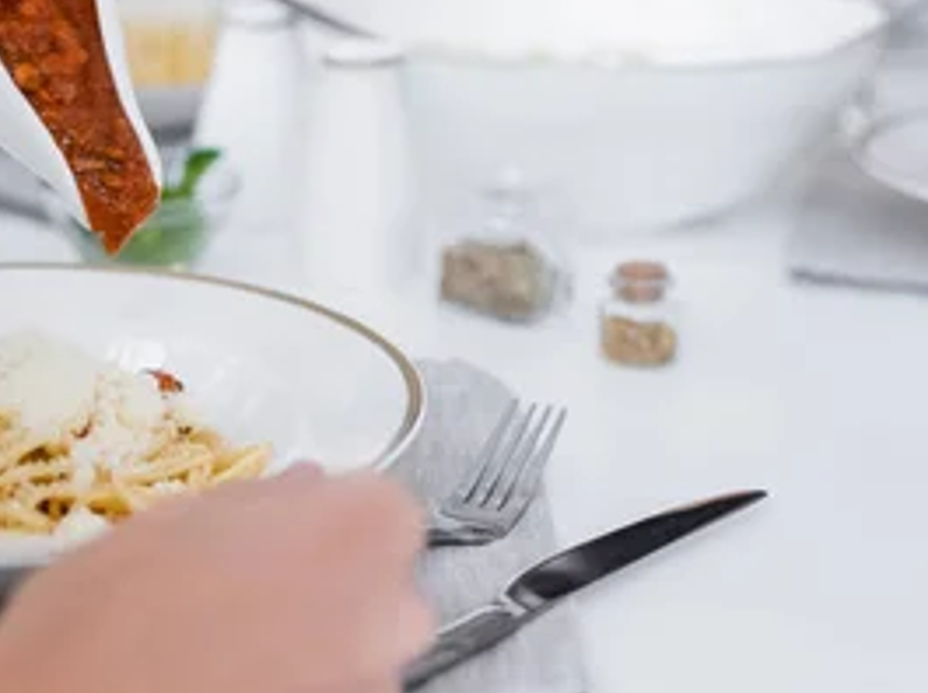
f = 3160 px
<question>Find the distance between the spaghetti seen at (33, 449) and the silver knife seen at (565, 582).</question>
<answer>17.0 centimetres</answer>
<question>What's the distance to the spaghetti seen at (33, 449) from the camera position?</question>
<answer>98.3 centimetres</answer>
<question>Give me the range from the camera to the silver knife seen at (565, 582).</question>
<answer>96.7 centimetres</answer>
